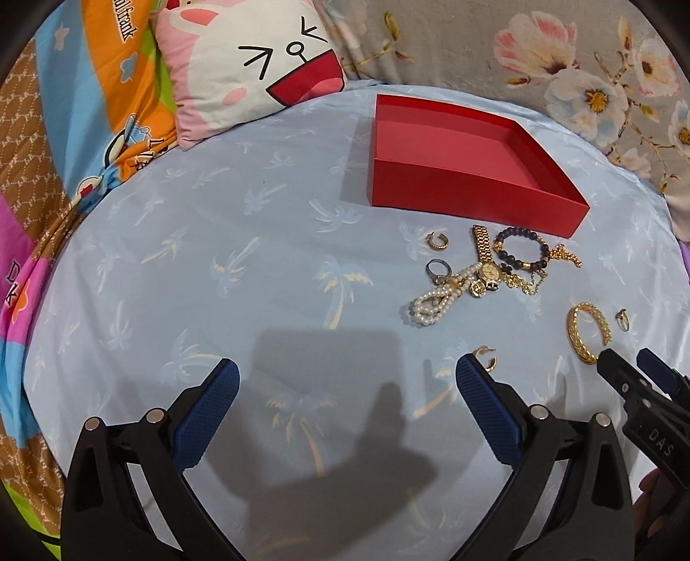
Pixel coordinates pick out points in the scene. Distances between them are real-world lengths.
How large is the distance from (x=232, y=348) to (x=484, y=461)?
0.175 metres

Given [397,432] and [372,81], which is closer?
[397,432]

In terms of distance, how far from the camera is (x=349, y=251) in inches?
8.17

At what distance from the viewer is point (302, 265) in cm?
19.9

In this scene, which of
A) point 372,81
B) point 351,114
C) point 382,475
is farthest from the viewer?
point 372,81

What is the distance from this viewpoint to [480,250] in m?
0.205

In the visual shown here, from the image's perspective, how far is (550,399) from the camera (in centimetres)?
13.1

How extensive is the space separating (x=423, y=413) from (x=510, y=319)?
9.8cm

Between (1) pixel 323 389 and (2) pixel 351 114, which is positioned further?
(2) pixel 351 114

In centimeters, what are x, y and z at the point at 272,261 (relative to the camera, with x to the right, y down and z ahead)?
(-5.7, -1.4, 20.2)

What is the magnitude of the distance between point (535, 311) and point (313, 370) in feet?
0.577

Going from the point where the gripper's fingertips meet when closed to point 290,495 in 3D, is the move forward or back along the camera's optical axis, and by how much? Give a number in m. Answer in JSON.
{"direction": "back", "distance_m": 0.023}

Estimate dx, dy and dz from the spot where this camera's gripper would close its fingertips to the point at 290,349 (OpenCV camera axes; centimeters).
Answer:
(-3.4, 0.9, 3.0)

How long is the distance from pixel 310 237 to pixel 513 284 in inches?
6.87

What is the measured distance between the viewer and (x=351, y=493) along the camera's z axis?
110mm

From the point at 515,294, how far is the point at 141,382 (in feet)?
0.963

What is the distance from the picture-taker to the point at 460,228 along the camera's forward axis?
226 millimetres

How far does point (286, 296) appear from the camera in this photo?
18.3 centimetres

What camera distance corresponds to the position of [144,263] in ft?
0.666

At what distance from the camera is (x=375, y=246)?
21.1 centimetres

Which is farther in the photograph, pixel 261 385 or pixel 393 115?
pixel 393 115

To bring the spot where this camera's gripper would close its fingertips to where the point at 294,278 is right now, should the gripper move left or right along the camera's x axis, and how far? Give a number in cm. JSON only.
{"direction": "left", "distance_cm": 3.7}

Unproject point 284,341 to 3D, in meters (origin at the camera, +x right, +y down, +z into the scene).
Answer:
(-0.039, 0.039, 0.164)

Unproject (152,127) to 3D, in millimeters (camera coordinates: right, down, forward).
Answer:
(-350, -278, 327)

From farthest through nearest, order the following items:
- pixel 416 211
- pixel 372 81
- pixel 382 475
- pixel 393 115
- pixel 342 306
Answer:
pixel 372 81, pixel 393 115, pixel 416 211, pixel 342 306, pixel 382 475

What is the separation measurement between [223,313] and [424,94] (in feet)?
1.799

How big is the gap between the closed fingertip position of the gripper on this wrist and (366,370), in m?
0.033
